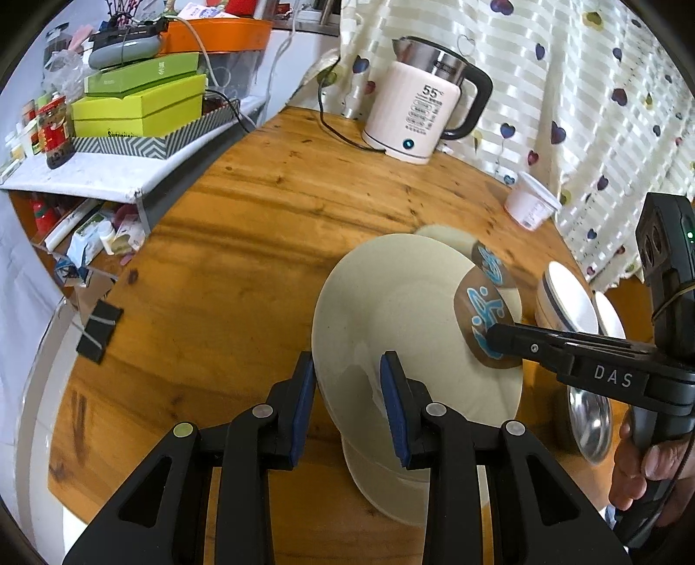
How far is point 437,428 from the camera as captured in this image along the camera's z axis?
69 millimetres

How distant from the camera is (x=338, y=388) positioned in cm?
11.2

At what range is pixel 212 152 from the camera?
0.408 meters

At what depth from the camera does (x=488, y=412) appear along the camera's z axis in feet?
0.439

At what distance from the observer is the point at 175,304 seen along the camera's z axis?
177mm

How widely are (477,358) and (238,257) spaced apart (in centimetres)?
20.3

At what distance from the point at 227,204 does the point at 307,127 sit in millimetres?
290

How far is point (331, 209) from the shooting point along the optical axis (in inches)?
11.41

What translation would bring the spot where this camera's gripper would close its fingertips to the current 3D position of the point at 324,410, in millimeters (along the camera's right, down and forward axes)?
(-14, 44, 34)

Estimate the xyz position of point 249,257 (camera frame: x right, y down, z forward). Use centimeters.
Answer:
(-8.4, -3.0, 22.1)

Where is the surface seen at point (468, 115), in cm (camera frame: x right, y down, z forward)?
(24.8, -35.4, 40.9)

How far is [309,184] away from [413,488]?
32.4 cm

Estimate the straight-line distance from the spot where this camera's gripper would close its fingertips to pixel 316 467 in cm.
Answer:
7.8

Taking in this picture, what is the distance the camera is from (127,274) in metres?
0.176

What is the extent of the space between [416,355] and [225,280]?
0.510 ft

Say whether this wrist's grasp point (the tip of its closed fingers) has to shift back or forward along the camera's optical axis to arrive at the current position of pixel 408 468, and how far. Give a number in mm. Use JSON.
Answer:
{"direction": "back", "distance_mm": 66}

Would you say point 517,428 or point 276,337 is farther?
point 276,337

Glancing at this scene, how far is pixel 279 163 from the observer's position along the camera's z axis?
1.068 ft

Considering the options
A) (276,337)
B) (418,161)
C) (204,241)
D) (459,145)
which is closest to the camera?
(276,337)

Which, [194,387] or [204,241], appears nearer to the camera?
[194,387]

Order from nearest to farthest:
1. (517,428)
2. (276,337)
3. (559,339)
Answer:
(517,428) → (559,339) → (276,337)

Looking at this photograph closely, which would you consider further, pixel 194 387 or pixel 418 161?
pixel 418 161

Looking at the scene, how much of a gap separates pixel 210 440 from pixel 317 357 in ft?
0.197

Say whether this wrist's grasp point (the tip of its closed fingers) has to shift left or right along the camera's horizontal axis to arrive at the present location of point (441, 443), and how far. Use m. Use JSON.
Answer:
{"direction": "right", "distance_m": 0.027}

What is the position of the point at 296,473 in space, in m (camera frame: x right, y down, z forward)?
(-0.030, 0.112, 0.135)

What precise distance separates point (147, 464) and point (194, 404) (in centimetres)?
10.9

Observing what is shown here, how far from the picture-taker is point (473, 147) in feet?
1.821
